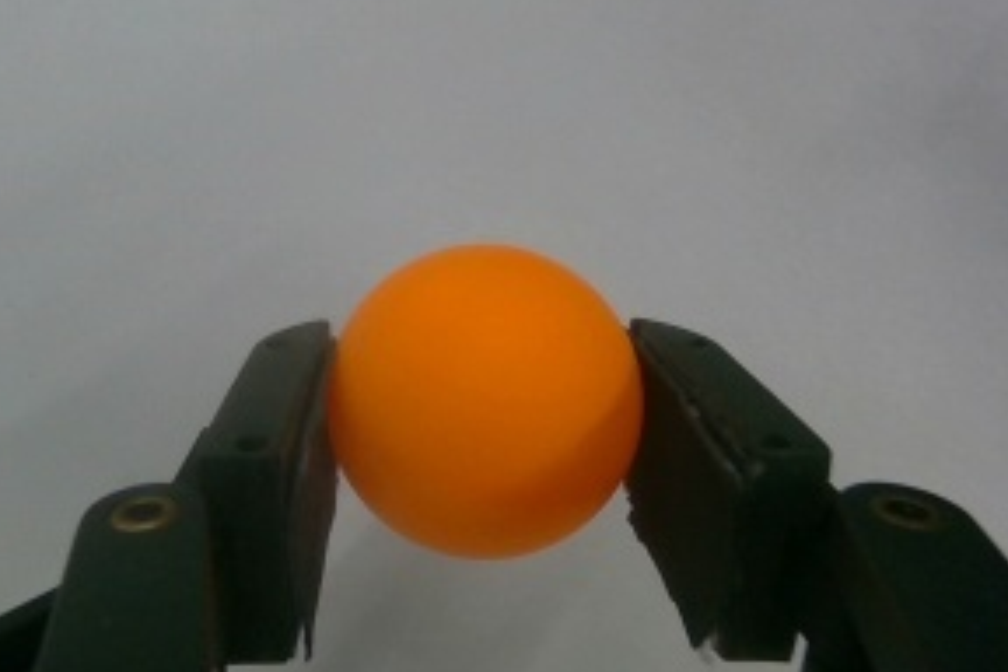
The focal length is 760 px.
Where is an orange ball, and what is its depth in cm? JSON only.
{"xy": [484, 390], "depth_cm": 7.0}
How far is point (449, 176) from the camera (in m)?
0.210
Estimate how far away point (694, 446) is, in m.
0.076
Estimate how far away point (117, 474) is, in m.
0.150
